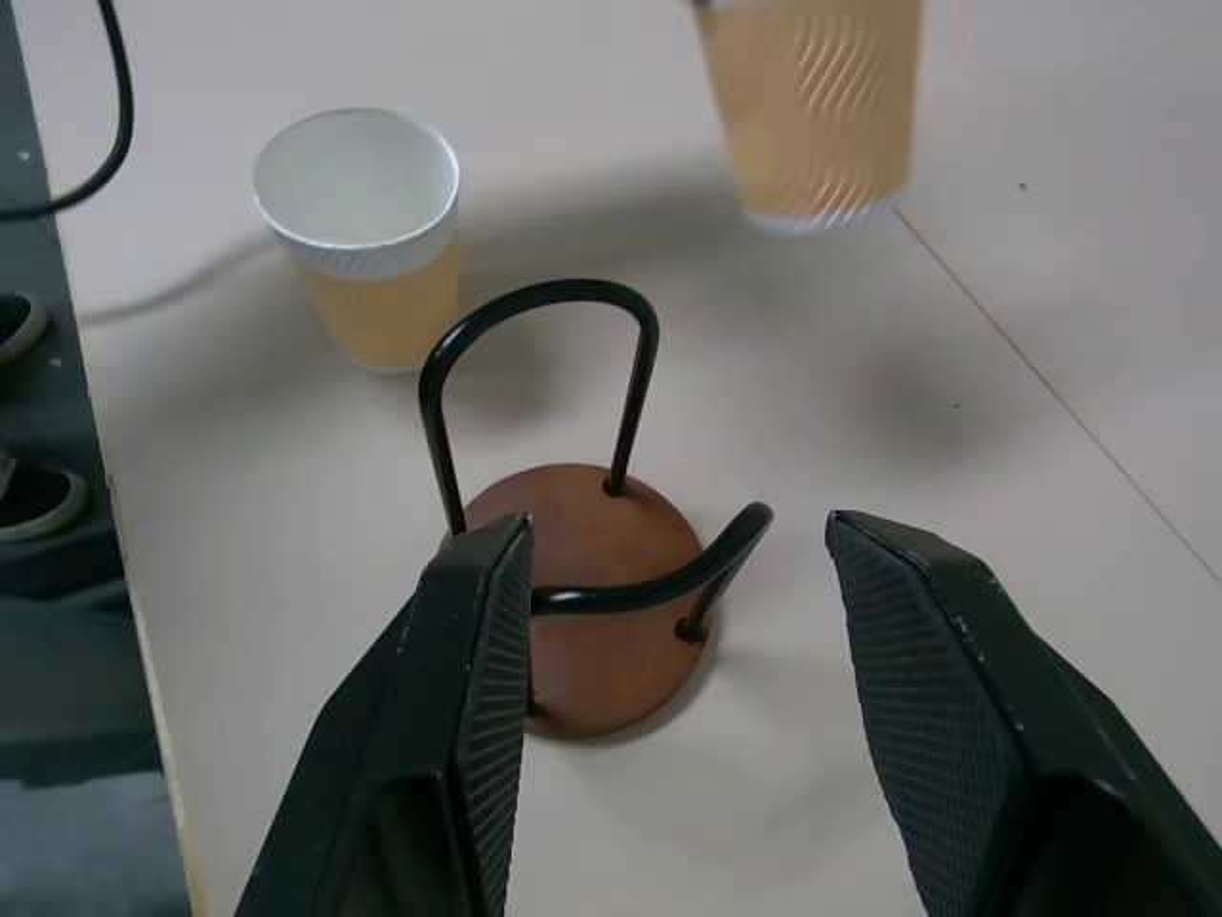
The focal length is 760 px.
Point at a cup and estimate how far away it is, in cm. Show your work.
Position in the image: (354, 182)
Edge pixels: (357, 109), (357, 362)
Apparent span = 362 - 109 = 253 px
True span ≈ 9.9 cm
Depth = focal length · true span / apparent span = 760 · 9.9 / 253 = 29.7 cm
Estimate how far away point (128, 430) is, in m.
0.31
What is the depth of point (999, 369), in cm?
36.1
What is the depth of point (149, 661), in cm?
26.7
